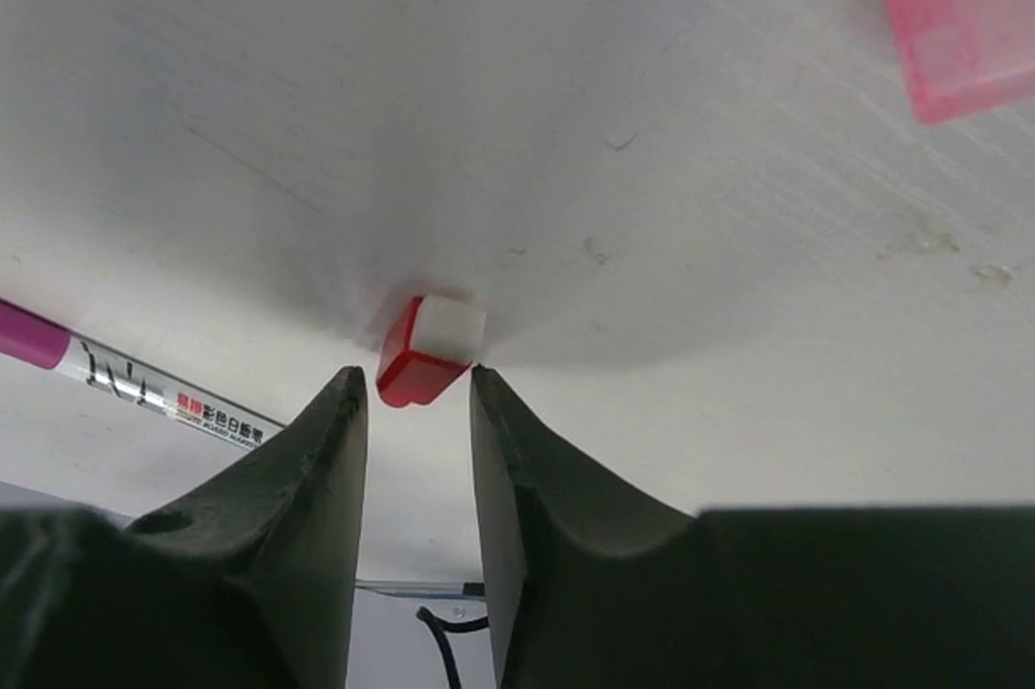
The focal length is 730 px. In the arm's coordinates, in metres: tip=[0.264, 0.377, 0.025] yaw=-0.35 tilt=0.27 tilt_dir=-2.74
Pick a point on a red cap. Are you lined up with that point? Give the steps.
Red cap: pixel (427, 351)
Spot straight below the gripper: (421, 376)
Gap right in the image ≈ 0.002 m
Gap up in the image ≈ 0.013 m
Image right, in the arm's axes = (cos(yaw), sin(yaw)) = (cos(-0.35), sin(-0.35)) = (0.939, -0.343)
Image up, in the arm's axes = (-sin(yaw), cos(yaw)) = (0.343, 0.939)
Move = gap right · image right + gap up · image up = 0.002 · (0.939, -0.343) + 0.013 · (0.343, 0.939) = (0.006, 0.012) m
Target = tip + move = (0.264, 0.377) + (0.006, 0.012) = (0.270, 0.389) m
Distance to move = √(0.006² + 0.012²) = 0.013 m
Lined up (within 0.02 m)? 0.013 < 0.02, so yes
